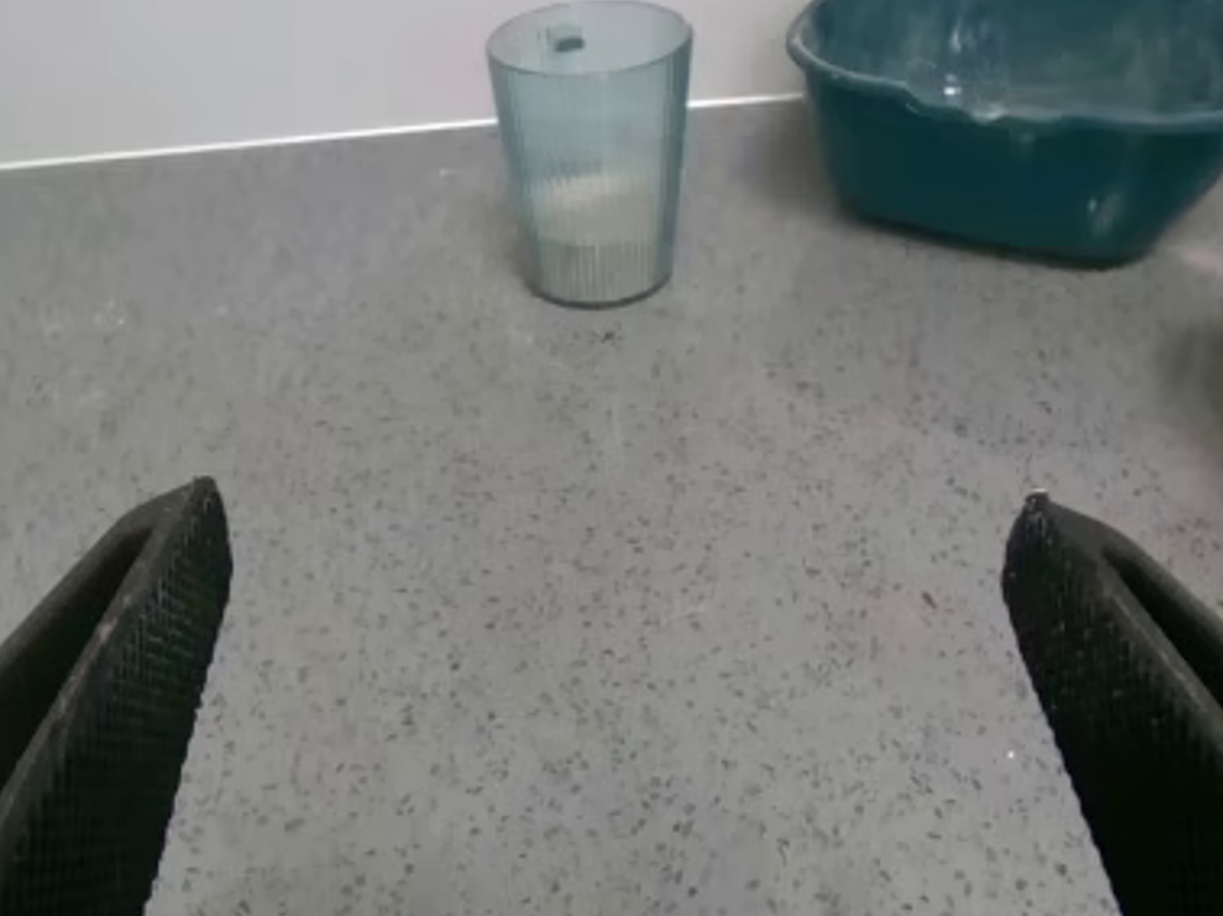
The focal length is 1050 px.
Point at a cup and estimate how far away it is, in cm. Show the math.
Position in the image: (593, 147)
Opposite edges: (506, 153), (684, 153)
Apparent size = 684 - 506 = 178 px
Actual size ≈ 7.4 cm
Depth = focal length × actual size / apparent size = 1050 × 7.4 / 178 = 43.7 cm
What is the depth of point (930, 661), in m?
0.32
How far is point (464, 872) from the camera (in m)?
0.29
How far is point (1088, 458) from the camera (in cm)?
38.0
